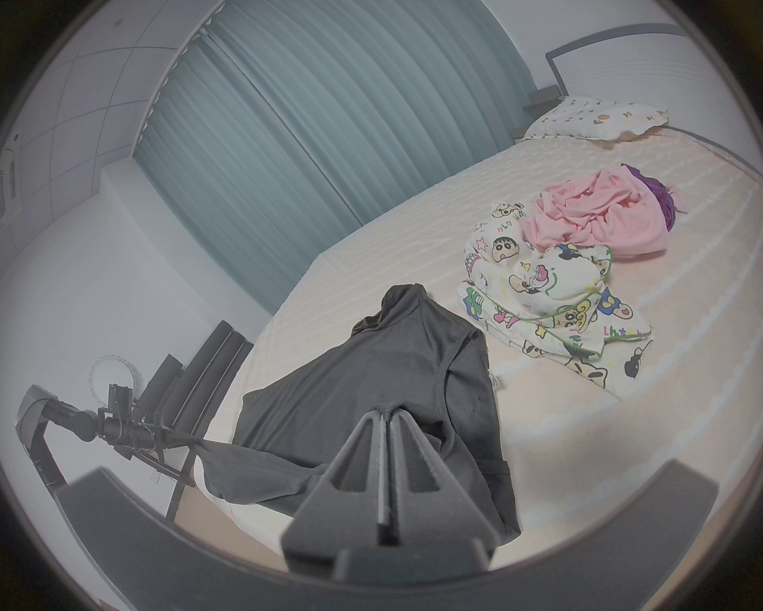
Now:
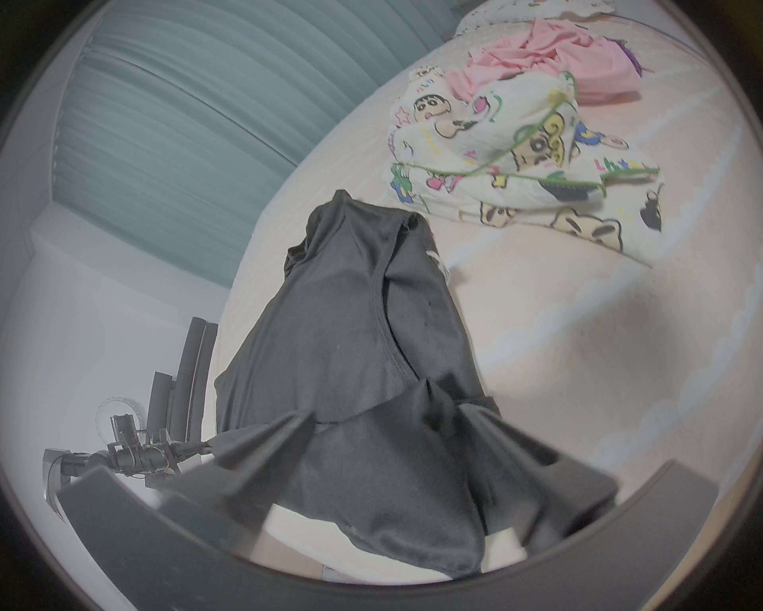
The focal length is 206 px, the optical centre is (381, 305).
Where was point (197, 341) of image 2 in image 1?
[218, 343]
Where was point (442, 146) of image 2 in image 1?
[509, 293]
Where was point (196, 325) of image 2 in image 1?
[222, 328]
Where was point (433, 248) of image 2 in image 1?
[486, 359]
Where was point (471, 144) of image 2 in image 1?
[529, 302]
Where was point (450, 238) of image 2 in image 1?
[499, 355]
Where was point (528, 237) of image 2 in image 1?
[549, 368]
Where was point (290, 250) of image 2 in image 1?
[366, 318]
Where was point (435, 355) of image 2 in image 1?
[477, 432]
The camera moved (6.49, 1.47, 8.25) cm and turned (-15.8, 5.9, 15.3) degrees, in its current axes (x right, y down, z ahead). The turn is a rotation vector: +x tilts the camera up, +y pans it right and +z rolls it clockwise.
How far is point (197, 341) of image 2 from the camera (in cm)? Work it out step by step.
Match in image 1: (218, 343)
Lens distortion: too large to triangulate
Depth by eye ≈ 160.0 cm
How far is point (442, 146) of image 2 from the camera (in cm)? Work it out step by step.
Match in image 1: (509, 293)
Lens distortion: too large to triangulate
Depth by eye ≈ 13.8 cm
